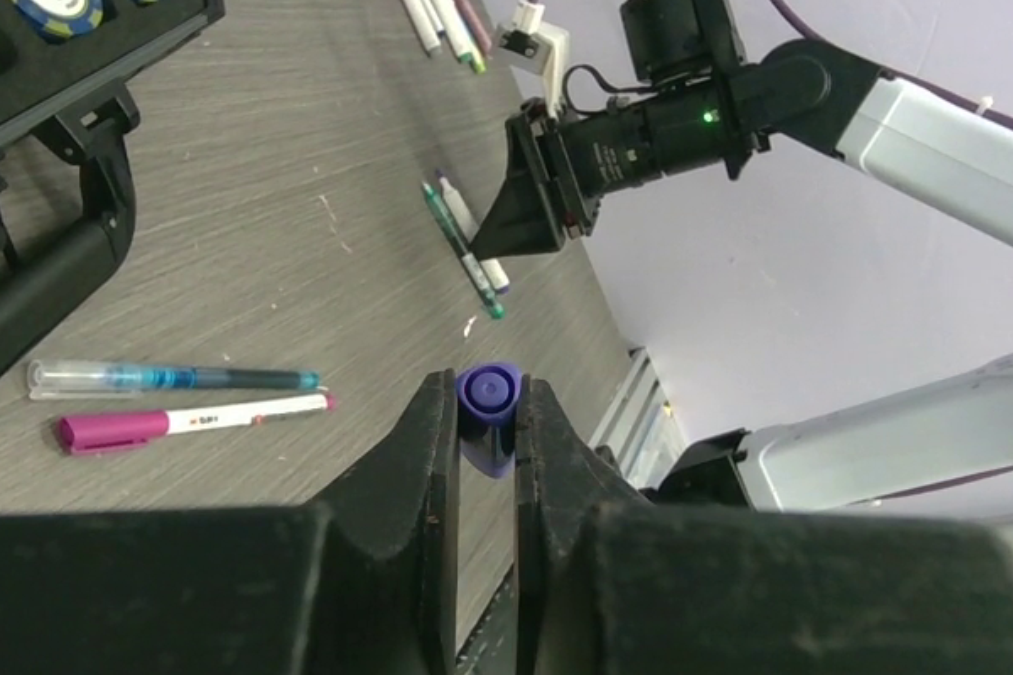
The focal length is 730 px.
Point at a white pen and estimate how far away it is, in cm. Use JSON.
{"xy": [461, 44], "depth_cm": 65.7}
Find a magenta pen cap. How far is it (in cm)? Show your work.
Pixel: (113, 431)
Endpoints: (58, 435), (167, 429)
Size in the image = √((167 − 58)² + (435 − 429)²) = 109 px
Actual size ≈ 4.0 cm
Distance from the camera = focal length × actual size / size in the image = 730 × 4.0 / 109 = 26.8 cm
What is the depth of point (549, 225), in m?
0.523
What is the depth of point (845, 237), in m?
0.720
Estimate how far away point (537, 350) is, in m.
0.622
